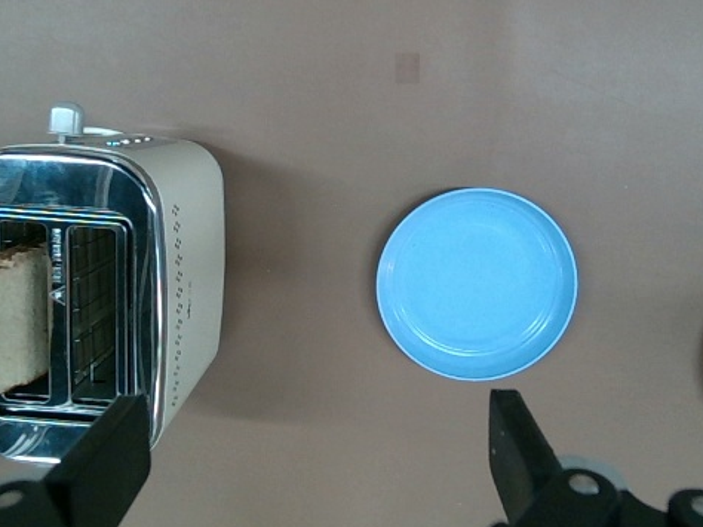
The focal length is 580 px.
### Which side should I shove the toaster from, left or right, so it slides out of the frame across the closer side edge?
Right

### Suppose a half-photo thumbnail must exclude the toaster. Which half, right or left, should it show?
Right

